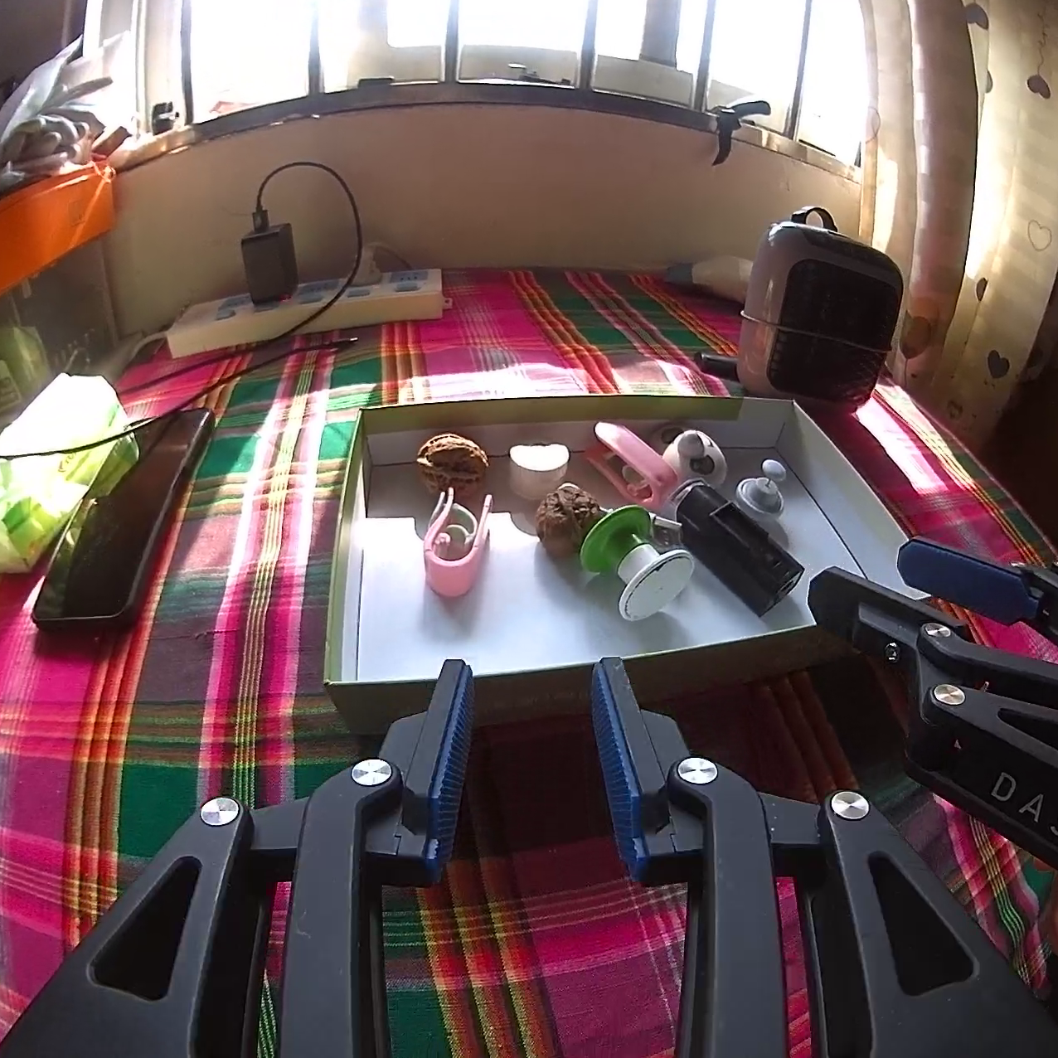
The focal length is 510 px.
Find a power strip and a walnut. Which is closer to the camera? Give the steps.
Power strip: pixel (304, 304), depth: about 36.4 cm
Walnut: pixel (453, 462), depth: about 22.1 cm
Depths: 22.1 < 36.4
Closer: walnut
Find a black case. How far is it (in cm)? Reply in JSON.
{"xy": [740, 545], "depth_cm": 20.1}
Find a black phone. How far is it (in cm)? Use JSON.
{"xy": [126, 528], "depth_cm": 20.4}
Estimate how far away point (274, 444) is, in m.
0.26
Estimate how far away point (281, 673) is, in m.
0.17
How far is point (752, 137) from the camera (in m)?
0.42
